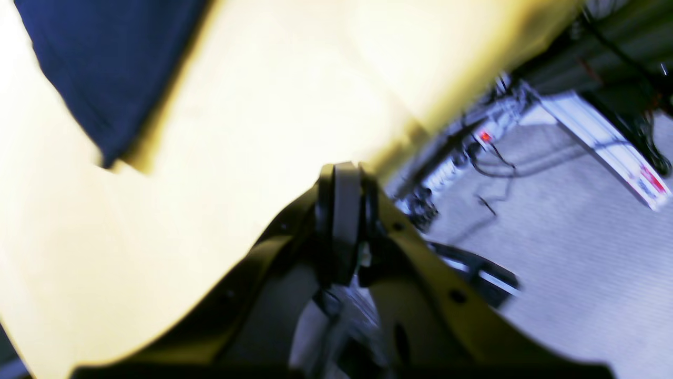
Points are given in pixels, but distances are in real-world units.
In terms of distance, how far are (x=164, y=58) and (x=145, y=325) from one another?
0.220 metres

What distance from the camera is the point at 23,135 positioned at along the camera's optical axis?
237 mm

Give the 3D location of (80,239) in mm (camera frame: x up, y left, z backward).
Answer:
(-41, 230, -248)

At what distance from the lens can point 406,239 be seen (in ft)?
0.253

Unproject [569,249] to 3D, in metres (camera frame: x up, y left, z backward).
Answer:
(-0.160, -0.636, -0.792)

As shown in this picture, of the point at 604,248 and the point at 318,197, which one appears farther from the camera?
the point at 604,248

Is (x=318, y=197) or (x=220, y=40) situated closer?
(x=318, y=197)

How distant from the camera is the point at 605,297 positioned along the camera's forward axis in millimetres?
790

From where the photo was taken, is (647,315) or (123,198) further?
(647,315)

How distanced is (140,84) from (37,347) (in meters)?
0.444

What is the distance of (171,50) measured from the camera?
6.29 inches

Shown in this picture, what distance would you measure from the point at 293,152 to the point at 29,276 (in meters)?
0.385

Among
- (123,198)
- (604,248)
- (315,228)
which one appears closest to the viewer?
(315,228)

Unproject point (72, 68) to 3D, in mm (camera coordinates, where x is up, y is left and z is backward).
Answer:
(86, 185, -193)

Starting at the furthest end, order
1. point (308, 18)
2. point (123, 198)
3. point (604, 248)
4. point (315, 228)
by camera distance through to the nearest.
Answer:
point (604, 248), point (123, 198), point (308, 18), point (315, 228)

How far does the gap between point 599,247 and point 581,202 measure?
0.452 ft

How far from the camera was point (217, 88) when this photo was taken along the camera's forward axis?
153mm

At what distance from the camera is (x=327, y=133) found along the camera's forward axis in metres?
0.139

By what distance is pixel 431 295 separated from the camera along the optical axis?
0.199 feet

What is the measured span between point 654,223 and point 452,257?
1.645 feet

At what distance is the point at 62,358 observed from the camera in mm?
346

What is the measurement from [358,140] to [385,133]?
0.044 ft

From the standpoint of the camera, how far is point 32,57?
20.7cm
